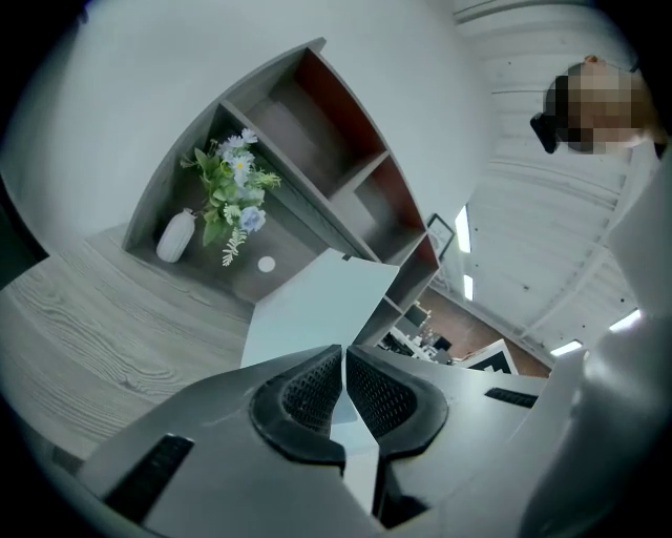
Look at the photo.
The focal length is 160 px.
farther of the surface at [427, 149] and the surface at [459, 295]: the surface at [459, 295]
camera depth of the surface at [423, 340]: 237 cm
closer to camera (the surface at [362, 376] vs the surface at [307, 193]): the surface at [362, 376]
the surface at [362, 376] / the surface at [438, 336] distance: 307 cm
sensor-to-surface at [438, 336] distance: 238 cm
